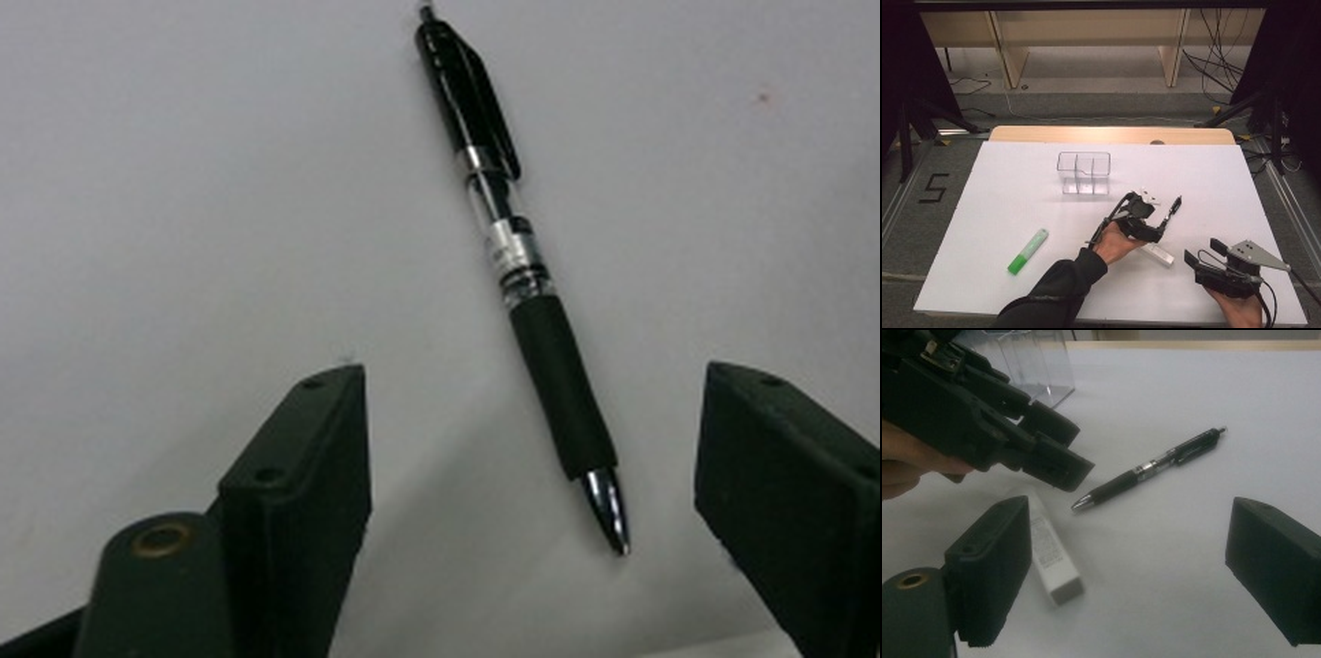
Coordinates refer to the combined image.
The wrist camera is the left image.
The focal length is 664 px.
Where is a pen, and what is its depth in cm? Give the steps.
Location: (531, 288)
Opposite edges: (501, 286), (547, 270)
Apparent size = sqrt((547 - 501)^2 + (286 - 270)^2) = 49 px
Real size: about 1.1 cm
Distance from the camera = focal length * real size / apparent size = 664 * 1.1 / 49 = 14.9 cm
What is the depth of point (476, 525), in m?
0.13
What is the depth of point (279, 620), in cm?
6.6
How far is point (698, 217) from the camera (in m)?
0.17
